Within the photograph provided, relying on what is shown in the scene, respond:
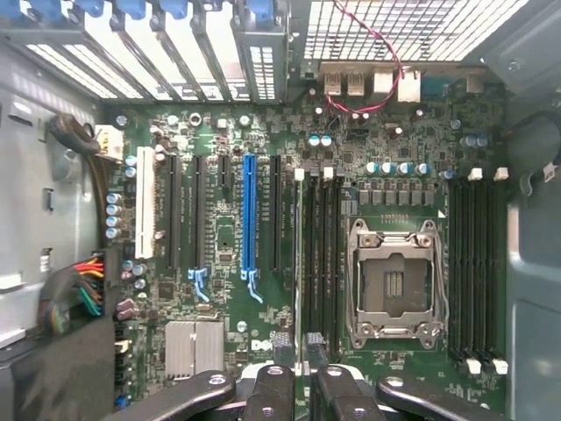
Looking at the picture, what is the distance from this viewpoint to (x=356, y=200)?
0.281 m

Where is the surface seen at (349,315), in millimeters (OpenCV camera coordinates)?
(56, 81, 278)

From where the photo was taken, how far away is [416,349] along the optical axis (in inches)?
10.97

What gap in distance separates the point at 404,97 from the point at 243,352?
9.18 inches

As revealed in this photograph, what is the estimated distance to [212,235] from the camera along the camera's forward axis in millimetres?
281

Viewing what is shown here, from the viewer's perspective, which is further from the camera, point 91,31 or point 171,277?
point 171,277

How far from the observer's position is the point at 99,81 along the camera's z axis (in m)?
0.238

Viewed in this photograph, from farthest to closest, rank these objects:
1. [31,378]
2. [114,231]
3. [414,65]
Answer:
[114,231], [414,65], [31,378]

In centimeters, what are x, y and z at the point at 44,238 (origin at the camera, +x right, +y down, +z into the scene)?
(-15.1, 1.5, 21.9)

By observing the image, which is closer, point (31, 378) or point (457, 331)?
point (31, 378)

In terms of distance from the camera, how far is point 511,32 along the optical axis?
202 mm

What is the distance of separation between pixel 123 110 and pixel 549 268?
0.345 metres

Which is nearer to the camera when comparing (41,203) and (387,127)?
(41,203)

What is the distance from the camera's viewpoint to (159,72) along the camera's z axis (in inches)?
8.85

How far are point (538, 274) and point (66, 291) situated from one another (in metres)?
0.327

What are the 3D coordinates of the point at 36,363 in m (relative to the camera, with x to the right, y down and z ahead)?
(-0.126, 0.077, 0.176)

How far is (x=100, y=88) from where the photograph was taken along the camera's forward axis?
25.0 centimetres

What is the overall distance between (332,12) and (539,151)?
180mm

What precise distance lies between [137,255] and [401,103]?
0.761 feet

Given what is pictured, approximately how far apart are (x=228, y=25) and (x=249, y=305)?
0.200 metres

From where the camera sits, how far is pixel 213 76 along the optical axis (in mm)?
231

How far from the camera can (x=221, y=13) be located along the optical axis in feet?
0.566

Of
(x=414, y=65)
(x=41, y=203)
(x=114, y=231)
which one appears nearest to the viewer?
(x=41, y=203)
